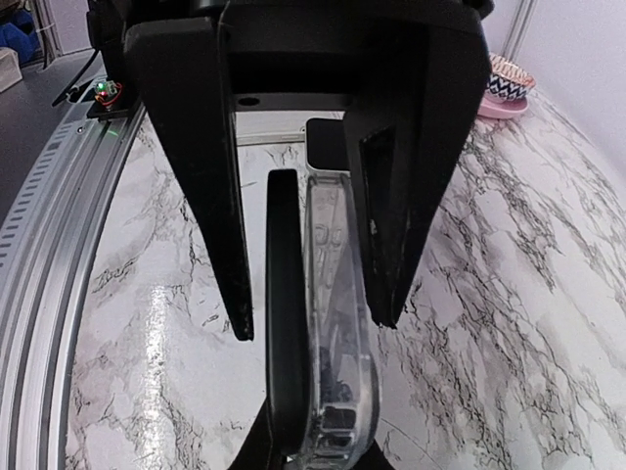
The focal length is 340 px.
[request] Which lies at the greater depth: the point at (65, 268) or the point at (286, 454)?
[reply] The point at (65, 268)
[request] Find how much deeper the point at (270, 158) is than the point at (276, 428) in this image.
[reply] 25.8 centimeters
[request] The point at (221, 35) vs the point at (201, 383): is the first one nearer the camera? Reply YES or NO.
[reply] YES
